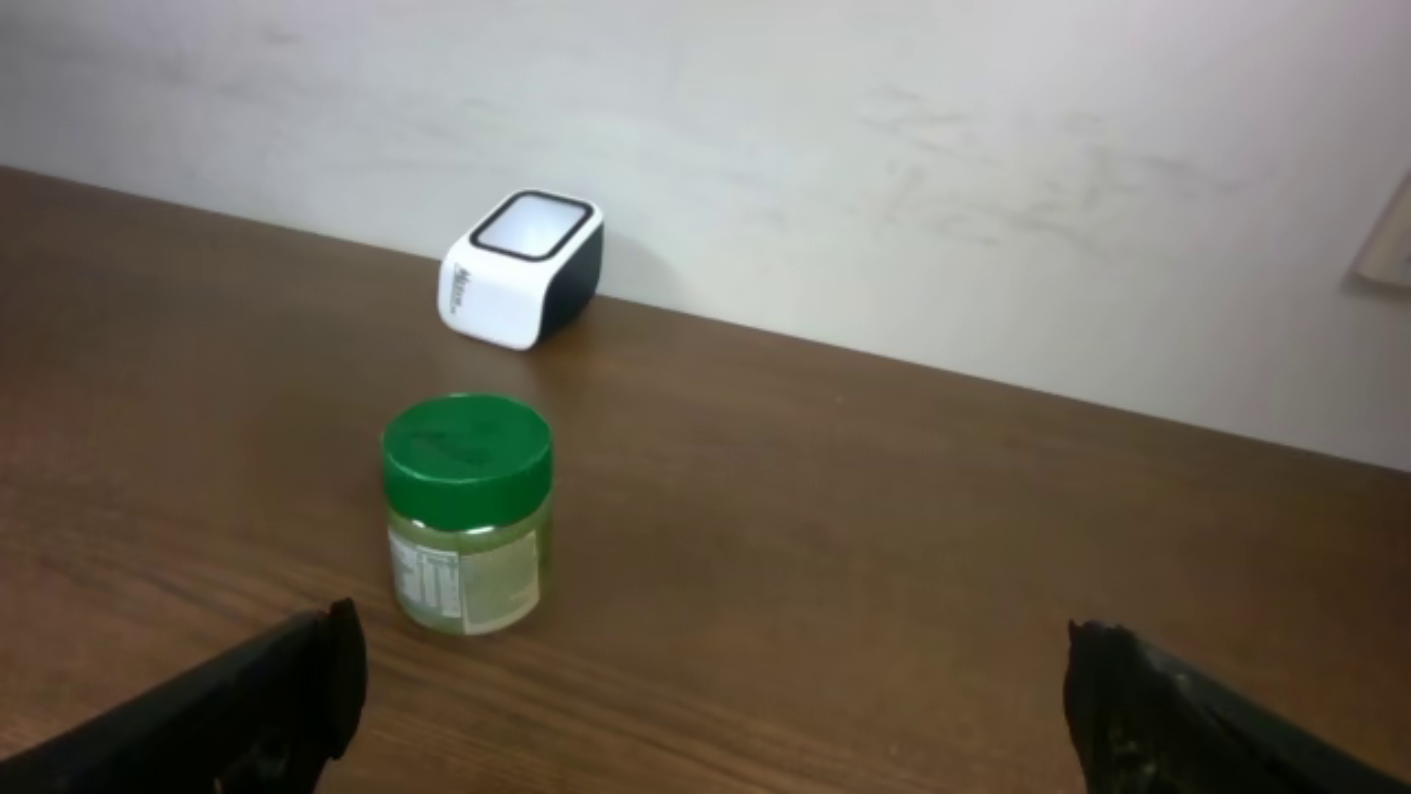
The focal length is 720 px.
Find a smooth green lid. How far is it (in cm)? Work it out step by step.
Position in the image: (468, 442)
Edge pixels: (384, 463), (550, 463)
Span in pixels = 550 - 384 = 166 px
Physical span ≈ 6.1 cm
Distance from the camera = focal length × physical span / span in pixels = 720 × 6.1 / 166 = 26.5 cm
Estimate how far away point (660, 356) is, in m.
0.558
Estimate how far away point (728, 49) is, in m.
0.531
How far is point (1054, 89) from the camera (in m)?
0.489
